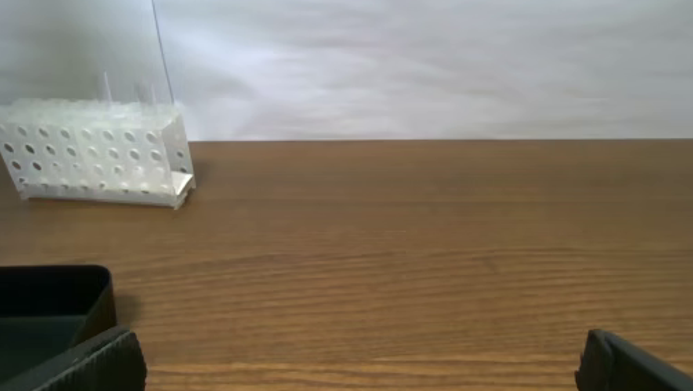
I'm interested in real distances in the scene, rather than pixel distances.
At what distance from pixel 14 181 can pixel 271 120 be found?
295 mm

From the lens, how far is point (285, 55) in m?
0.577

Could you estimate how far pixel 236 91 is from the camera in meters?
0.597

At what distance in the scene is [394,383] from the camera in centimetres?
28.9

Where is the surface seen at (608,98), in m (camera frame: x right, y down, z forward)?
(0.363, -0.134, 0.617)

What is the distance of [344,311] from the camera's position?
34.8cm

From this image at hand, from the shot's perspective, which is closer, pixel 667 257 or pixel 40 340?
pixel 40 340

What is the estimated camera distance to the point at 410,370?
297 mm

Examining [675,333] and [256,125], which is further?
[256,125]

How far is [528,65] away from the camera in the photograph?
0.591m

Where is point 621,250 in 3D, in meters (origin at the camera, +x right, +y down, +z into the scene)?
(0.262, 0.053, 0.416)

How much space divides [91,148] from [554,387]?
459 mm

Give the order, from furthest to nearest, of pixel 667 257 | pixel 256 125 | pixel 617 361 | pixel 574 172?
pixel 256 125 → pixel 574 172 → pixel 667 257 → pixel 617 361

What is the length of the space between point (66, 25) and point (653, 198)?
2.349 feet

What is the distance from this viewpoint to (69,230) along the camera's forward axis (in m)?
0.445

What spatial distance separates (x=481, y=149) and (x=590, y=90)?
17.1cm

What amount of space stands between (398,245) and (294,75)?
0.285m

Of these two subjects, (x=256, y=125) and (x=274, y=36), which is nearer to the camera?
(x=274, y=36)

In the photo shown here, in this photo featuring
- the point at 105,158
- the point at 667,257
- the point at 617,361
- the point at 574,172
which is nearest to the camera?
the point at 617,361

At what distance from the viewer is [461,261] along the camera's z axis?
1.316 feet

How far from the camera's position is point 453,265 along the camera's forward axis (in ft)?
1.297

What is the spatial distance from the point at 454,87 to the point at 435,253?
0.927 feet

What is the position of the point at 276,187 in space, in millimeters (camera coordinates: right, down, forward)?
(-79, -9, 521)
